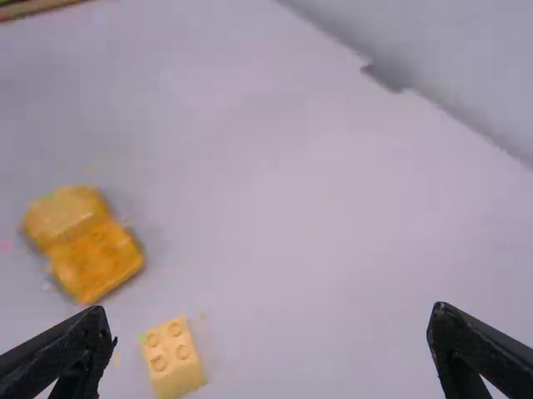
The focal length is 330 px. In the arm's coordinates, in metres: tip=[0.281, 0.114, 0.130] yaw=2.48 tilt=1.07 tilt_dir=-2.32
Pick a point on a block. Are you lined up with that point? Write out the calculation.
Block: at (176, 373)
Spot straight below the gripper: (233, 385)
Error right in the picture ≈ -0.040 m
Error up in the picture ≈ 0.004 m
Picture right, in the arm's axes = (cos(yaw), sin(yaw)) = (cos(2.48), sin(2.48)) = (-0.789, 0.614)
Picture up, in the arm's axes = (-sin(yaw), cos(yaw)) = (-0.614, -0.789)
Move = error right × picture right + error up × picture up = -0.040 × (-0.789, 0.614) + 0.004 × (-0.614, -0.789) = (0.029, -0.028) m
Goal = tip + move = (0.281, 0.114) + (0.029, -0.028) = (0.310, 0.086) m
Distance to move = √(0.029² + (-0.028)²) = 0.040 m
Lined up (within 0.02 m)? 0.040 ≥ 0.02, so no
